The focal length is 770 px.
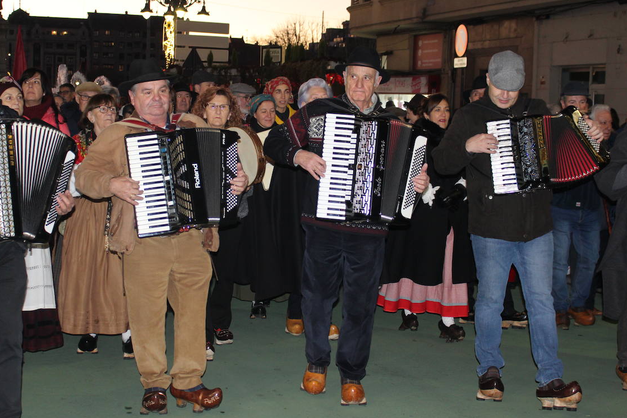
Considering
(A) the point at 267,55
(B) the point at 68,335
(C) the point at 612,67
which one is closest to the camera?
(B) the point at 68,335

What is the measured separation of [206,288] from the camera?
523cm

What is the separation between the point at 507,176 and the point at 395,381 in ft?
6.06

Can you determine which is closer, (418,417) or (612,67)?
(418,417)

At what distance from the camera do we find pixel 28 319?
613 cm

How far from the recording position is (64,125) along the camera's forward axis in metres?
7.38

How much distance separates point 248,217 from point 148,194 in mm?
2621

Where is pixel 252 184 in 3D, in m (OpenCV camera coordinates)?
(-0.43, -0.17, 5.37)

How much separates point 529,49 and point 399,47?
812 centimetres

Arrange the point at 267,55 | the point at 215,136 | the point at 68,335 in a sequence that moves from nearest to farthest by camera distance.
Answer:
the point at 215,136, the point at 68,335, the point at 267,55

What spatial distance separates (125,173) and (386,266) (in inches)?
124

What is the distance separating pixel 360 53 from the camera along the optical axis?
5.35 meters

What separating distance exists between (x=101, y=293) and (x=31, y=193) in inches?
85.2

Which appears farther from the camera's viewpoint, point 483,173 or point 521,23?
point 521,23

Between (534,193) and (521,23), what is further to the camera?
(521,23)

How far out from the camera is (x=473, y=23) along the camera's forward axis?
25554mm

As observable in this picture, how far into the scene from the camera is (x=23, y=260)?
14.8ft

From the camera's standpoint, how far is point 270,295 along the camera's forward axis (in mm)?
7173

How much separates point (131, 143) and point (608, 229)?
5461 millimetres

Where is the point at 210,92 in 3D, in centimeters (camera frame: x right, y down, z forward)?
(-83, -93, 616)

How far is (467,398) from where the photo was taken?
219 inches

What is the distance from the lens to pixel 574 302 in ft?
25.7

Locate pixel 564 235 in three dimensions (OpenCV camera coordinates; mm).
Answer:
(2458, 257, 7581)
